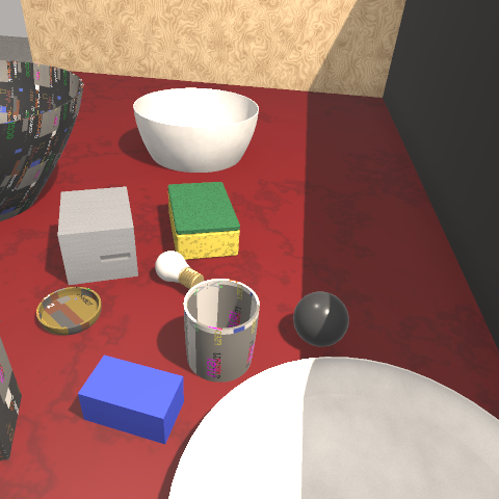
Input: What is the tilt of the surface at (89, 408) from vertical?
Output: 0°
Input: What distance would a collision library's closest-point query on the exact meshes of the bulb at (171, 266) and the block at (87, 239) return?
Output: 0.017 m
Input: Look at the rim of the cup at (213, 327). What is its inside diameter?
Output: 0.049 m
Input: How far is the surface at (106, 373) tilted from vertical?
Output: 90°
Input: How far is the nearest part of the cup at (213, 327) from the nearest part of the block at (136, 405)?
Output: 0.022 m
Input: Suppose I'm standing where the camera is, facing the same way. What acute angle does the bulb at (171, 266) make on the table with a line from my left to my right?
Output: 40°
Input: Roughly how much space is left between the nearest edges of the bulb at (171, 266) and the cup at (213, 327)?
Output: 0.043 m
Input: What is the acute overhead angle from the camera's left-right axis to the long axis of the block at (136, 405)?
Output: 14°
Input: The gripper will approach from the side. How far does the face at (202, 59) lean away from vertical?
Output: 0°
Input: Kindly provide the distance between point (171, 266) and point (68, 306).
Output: 0.093 m
